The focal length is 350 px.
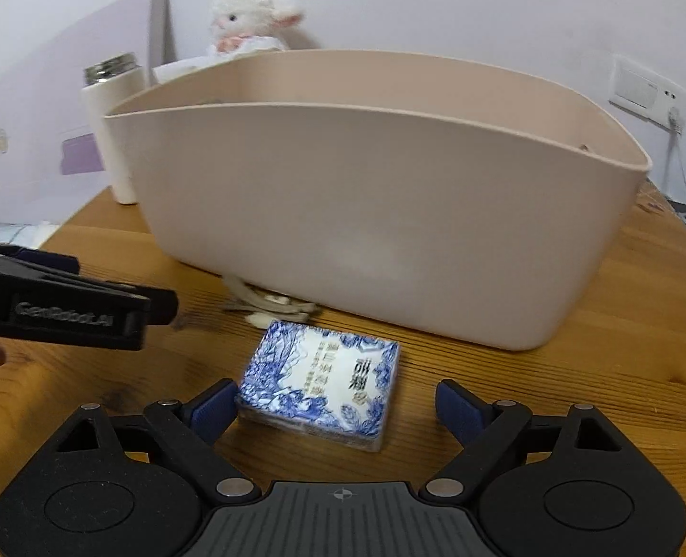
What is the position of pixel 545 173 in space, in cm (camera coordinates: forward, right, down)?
(10.0, 6.6, -3.5)

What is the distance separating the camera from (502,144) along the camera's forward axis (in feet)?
0.324

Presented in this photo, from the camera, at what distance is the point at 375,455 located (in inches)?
5.59

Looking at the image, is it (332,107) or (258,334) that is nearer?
(332,107)

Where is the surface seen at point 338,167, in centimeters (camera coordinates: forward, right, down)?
(12.9, -0.1, -4.1)

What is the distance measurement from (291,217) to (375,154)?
5.4 cm

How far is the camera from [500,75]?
239 mm

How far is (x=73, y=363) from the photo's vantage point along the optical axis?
0.177 meters

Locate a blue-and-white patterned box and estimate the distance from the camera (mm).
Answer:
[321,386], 144 mm

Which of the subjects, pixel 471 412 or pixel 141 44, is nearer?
pixel 471 412

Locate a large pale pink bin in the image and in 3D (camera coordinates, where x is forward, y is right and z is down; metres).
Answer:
(368, 214), at (0.140, 0.010, -0.025)

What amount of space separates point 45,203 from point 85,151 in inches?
12.96

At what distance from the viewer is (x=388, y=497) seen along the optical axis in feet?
0.174

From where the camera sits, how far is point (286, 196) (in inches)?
5.87

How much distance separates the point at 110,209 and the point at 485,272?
1.212 feet

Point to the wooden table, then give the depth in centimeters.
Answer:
(606,372), 16.4 centimeters

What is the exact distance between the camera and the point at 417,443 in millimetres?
145

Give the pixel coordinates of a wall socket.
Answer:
(650, 92)

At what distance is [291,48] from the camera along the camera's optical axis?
0.524 metres

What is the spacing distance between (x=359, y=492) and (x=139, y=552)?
0.039 m

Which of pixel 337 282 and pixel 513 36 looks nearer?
pixel 337 282
